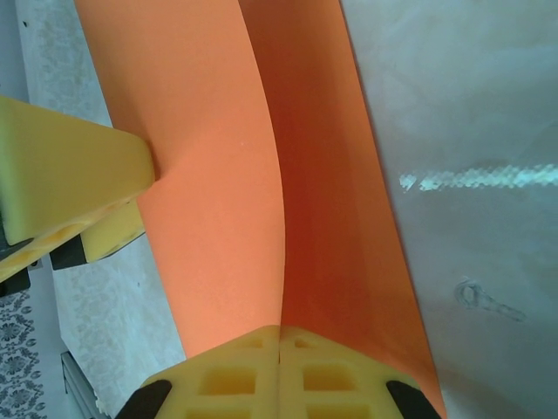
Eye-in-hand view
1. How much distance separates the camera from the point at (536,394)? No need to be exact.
about 3 inches
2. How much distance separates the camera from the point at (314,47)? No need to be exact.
about 4 inches
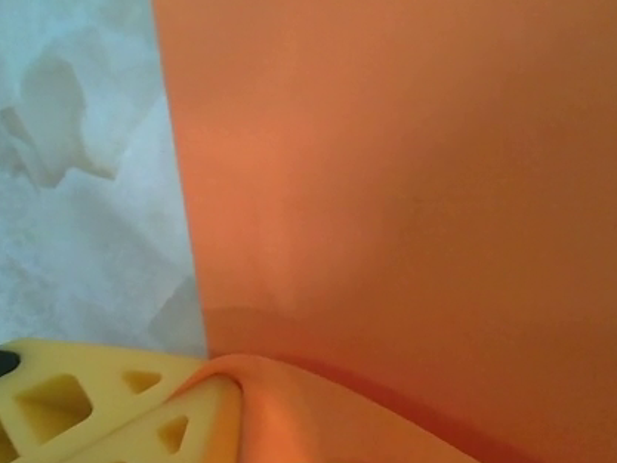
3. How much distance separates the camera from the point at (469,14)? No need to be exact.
about 3 inches
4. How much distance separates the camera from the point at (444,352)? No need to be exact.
about 3 inches
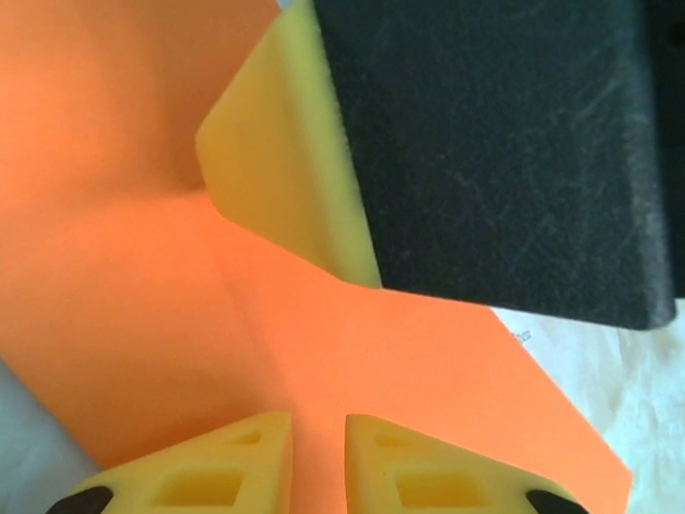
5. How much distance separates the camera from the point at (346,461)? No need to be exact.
about 4 inches
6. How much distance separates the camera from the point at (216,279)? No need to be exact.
about 4 inches
